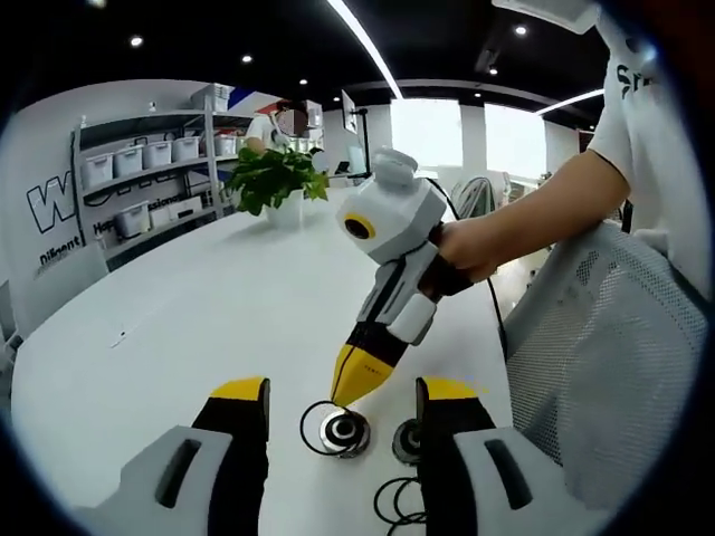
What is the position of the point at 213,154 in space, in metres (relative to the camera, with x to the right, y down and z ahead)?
(-1.434, -1.221, 1.909)

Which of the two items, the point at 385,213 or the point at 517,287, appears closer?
the point at 385,213

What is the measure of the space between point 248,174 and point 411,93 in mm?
5633

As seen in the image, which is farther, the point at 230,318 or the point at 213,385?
the point at 230,318

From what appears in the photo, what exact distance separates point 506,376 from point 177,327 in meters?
0.474

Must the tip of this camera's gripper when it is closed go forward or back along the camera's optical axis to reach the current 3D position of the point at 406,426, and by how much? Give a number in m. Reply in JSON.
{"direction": "forward", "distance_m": 0.044}

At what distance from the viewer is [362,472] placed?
5.40 inches

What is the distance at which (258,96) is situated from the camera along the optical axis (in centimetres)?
296.6

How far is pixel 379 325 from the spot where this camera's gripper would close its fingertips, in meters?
0.049

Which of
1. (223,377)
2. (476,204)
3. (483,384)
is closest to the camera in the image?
(483,384)

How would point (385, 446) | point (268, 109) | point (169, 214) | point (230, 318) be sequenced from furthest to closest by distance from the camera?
point (268, 109)
point (169, 214)
point (230, 318)
point (385, 446)

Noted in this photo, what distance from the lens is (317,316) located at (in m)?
0.334

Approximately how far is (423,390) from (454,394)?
0.046ft

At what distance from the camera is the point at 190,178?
7.075ft

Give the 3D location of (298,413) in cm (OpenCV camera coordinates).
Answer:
(-5.1, 13.3, 19.2)

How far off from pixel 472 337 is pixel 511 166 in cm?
612.4

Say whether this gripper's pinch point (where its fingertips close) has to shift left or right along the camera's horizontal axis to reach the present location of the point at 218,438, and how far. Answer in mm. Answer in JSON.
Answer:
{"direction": "left", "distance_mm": 46}

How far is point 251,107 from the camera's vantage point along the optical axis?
2.919m

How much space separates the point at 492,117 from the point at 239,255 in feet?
20.562

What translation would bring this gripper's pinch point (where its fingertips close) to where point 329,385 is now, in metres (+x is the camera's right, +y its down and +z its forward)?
(-0.028, 0.058, 0.108)

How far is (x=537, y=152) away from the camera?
3.919 metres

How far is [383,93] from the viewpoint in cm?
448.7

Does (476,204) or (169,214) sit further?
(169,214)

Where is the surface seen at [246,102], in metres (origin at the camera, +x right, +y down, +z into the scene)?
(-1.707, -2.732, 2.764)

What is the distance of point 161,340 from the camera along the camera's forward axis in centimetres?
27.5

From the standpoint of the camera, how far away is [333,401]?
0.151 meters

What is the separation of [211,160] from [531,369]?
105.99 inches
